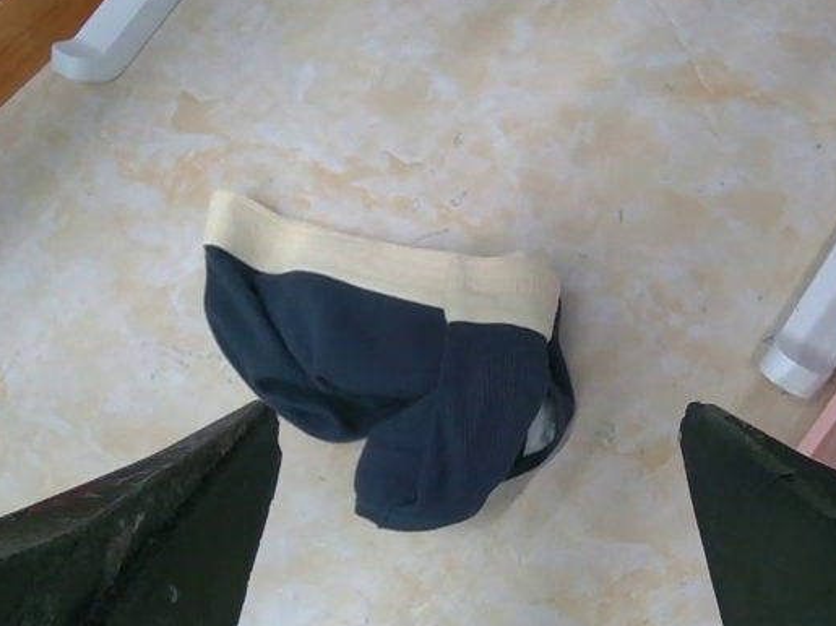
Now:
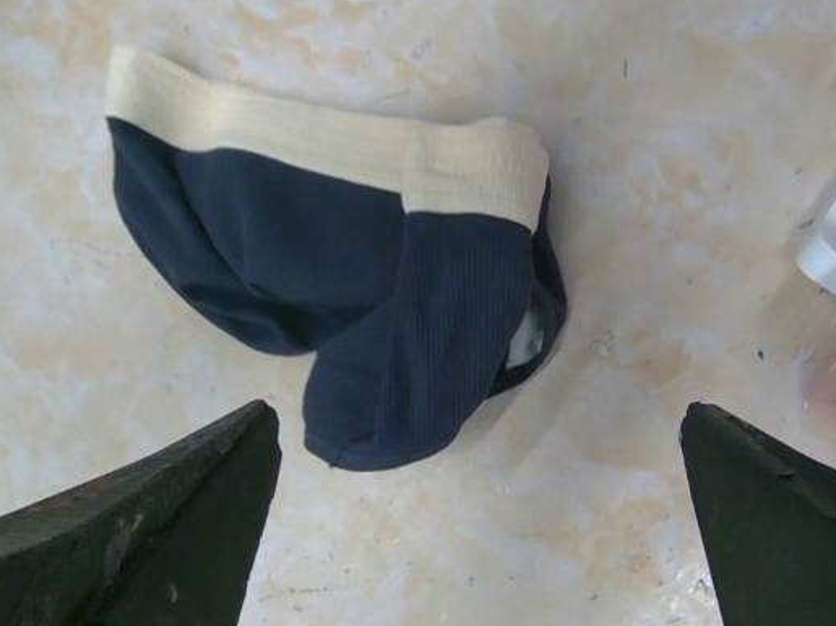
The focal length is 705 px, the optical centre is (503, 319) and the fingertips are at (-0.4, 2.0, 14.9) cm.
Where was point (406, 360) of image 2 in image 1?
[445, 439]
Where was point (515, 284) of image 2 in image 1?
[534, 380]
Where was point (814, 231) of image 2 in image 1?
[772, 343]
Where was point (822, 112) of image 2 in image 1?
[776, 252]
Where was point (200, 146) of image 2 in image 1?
[277, 270]
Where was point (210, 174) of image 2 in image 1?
[285, 291]
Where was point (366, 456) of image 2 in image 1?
[410, 517]
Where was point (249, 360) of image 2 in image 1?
[305, 446]
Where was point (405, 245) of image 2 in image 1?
[446, 348]
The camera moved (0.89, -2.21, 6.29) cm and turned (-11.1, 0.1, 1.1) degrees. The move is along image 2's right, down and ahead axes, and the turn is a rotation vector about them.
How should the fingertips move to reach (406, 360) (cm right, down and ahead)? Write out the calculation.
Match in image 1: (445, 439)
Lens distortion: small
Without the rotation = (445, 439) rotated by (11.1, -0.1, -1.1) degrees = (446, 302)
Disparity in y = 302 - 360 = -58 px
Pixels from centre = 302 - 319 = -17 px
Depth = (focal length × move down - pixels from centre × move ahead) / disparity = (705 × (-2.21) - (-17) × 6.29) / (-58) = (-1558.05 - (-106.93)) / (-58) = -1451.12 / (-58) = 25.0 cm
Right of the camera = (x - centre x) × depth / focal length = (406 - 503) × 25.0 / 705 = -3.4 cm
Down from the camera = (y - centre y) × depth / focal length = (360 - 319) × 25.0 / 705 = 1.5 cm
Offset = (right, down, depth) - fingertips = (-3.4, 1.5, 25.0) - (-0.4, 2.0, 14.9) = (-3.0, -0.5, 10.1) cm
Between the fingers? no
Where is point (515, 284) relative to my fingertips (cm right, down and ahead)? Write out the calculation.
Match in image 1: (534, 380)
Lens distortion: small
Without the rotation = (534, 380) rotated by (11.1, -0.1, -1.1) degrees = (533, 242)
Disparity in y = 242 - 284 = -42 px
Pixels from centre = 242 - 319 = -77 px
Depth = (focal length × move down - pixels from centre × move ahead) / disparity = (705 × (-2.21) - (-77) × 6.29) / (-42) = (-1558.05 - (-484.33)) / (-42) = -1073.72 / (-42) = 25.6 cm
Right of the camera = (x - centre x) × depth / focal length = (515 - 503) × 25.6 / 705 = 0.4 cm
Down from the camera = (y - centre y) × depth / focal length = (284 - 319) × 25.6 / 705 = -1.3 cm
Offset = (right, down, depth) - fingertips = (0.4, -1.3, 25.6) - (-0.4, 2.0, 14.9) = (0.8, -3.3, 10.7) cm
Between the fingers? no
